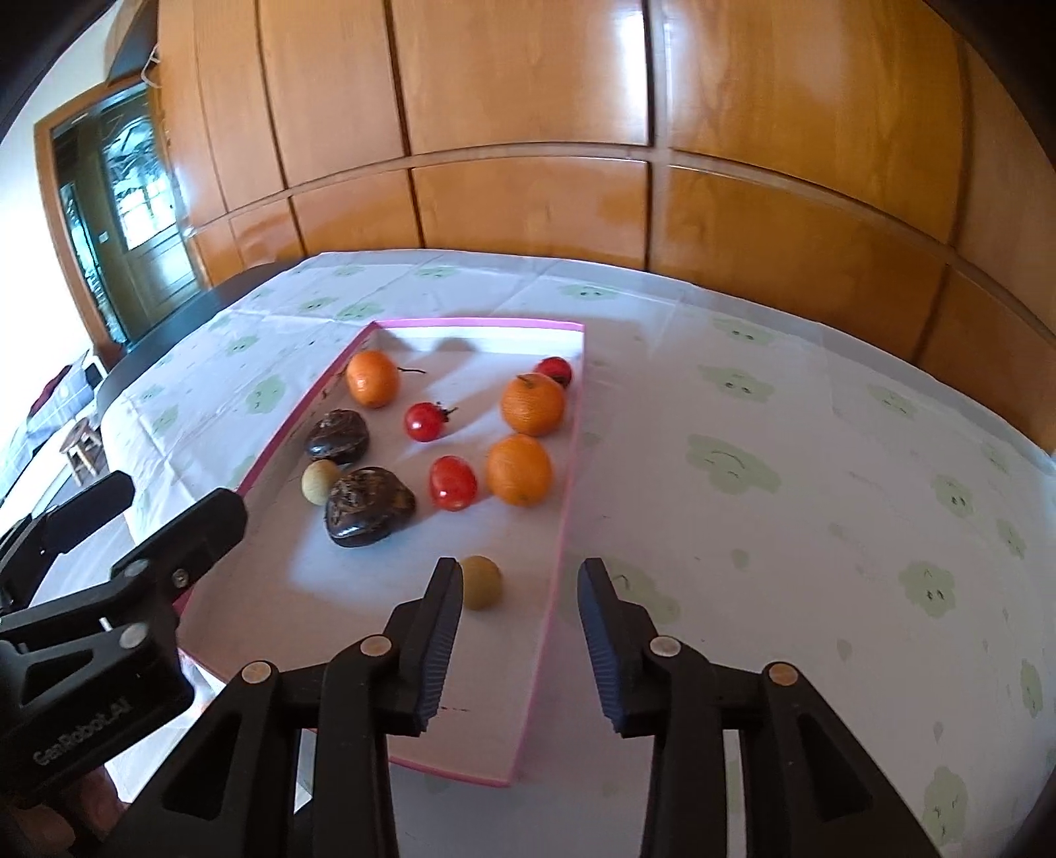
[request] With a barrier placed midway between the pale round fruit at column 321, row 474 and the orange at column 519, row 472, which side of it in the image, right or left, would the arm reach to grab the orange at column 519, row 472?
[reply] right
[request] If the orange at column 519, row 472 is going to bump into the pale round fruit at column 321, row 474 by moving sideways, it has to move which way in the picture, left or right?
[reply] left
